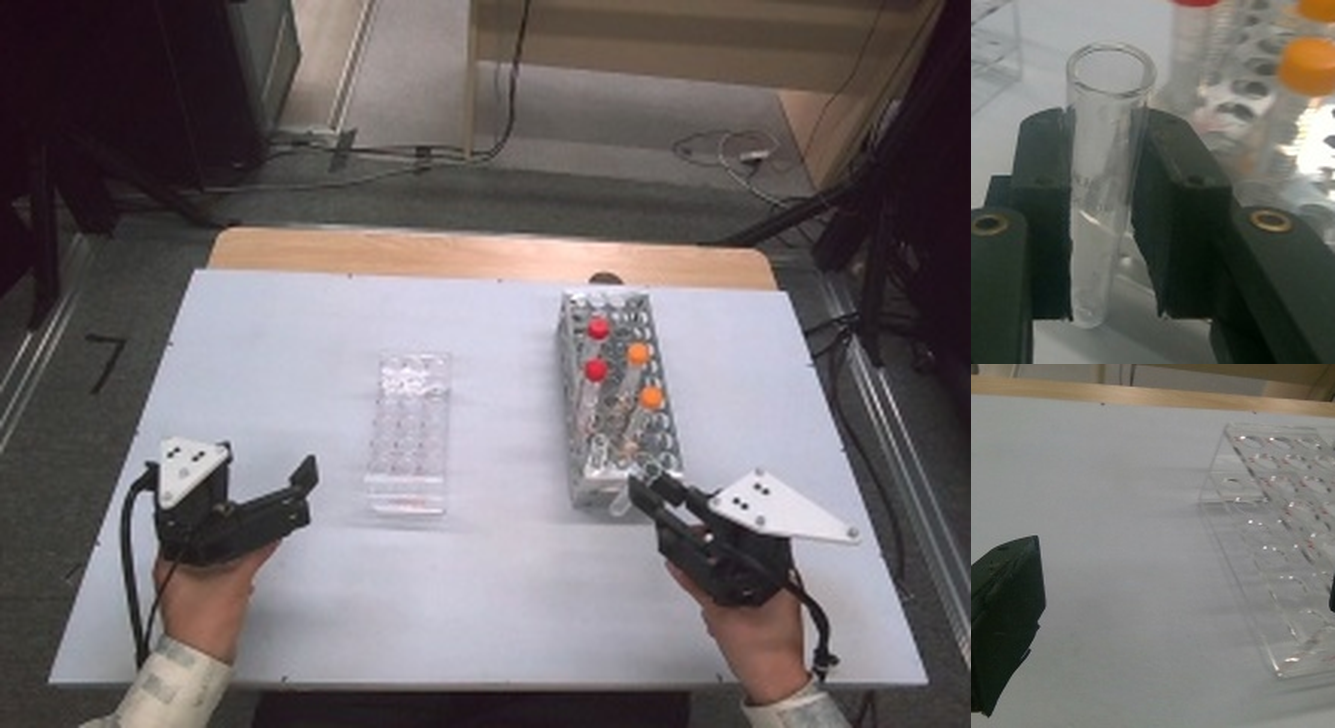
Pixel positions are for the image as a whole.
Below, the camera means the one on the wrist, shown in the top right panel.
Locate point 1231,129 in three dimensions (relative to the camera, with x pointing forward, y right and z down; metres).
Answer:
(0.225, 0.034, -0.024)

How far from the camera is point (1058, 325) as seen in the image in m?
0.229

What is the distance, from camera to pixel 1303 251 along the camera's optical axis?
73mm

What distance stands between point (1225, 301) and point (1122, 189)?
2.8 centimetres

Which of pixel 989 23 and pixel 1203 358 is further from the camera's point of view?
pixel 989 23

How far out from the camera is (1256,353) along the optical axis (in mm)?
76

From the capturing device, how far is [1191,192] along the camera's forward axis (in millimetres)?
79

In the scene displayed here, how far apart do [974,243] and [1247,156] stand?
6.50 inches

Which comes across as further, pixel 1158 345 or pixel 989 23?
pixel 989 23

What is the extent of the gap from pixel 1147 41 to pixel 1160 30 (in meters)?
0.024

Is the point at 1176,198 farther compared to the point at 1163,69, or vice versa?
the point at 1163,69

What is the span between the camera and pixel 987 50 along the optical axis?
328mm

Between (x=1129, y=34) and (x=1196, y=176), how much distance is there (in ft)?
1.192

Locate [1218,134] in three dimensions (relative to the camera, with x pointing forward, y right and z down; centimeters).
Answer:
(22.3, 2.8, -2.2)

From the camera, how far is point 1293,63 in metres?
0.170

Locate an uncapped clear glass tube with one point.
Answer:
(1102, 165)

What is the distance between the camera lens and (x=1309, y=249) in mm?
73

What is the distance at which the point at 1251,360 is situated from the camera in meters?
0.076
